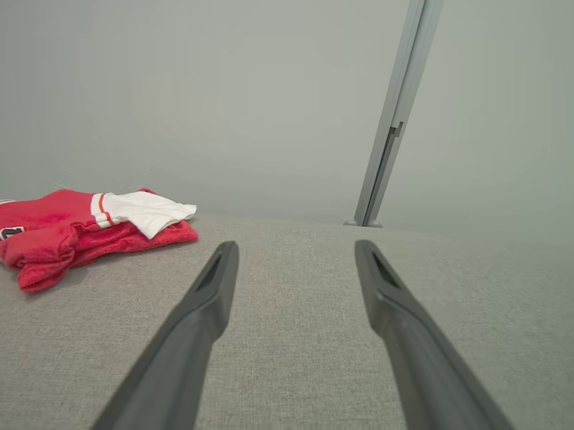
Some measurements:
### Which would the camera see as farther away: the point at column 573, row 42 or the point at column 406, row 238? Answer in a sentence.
Of the point at column 573, row 42 and the point at column 406, row 238, the more remote from the camera is the point at column 573, row 42.

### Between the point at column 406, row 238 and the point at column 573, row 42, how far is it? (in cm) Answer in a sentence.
The real-world distance between the point at column 573, row 42 and the point at column 406, row 238 is approximately 64.9 cm.

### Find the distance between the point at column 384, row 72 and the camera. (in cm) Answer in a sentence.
The point at column 384, row 72 sits 62.1 cm from the camera.

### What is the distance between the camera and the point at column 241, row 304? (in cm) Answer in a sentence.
The photo places the point at column 241, row 304 at a depth of 26.7 cm.

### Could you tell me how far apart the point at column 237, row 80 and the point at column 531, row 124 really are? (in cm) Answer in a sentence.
The estimated distance from the point at column 531, row 124 to the point at column 237, row 80 is 70.9 cm.

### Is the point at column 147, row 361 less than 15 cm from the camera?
yes

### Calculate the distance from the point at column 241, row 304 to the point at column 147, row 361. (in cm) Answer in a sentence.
A string stretched from the point at column 241, row 304 to the point at column 147, row 361 would measure 21.3 cm.

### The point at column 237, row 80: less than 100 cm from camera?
yes

